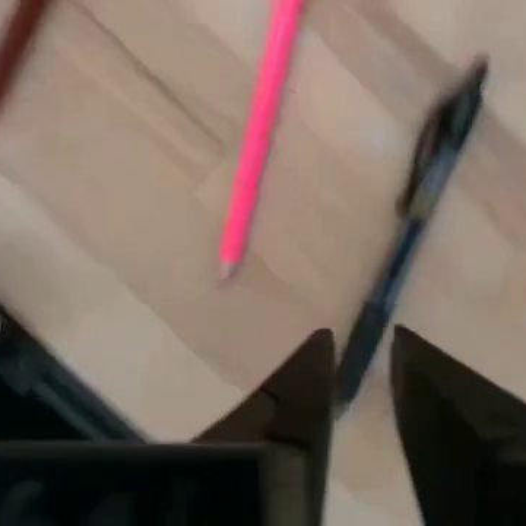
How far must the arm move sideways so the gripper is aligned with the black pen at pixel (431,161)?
right by 1.1 in
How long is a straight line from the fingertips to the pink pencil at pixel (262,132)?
3.4 in
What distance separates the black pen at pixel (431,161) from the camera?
6.2 in
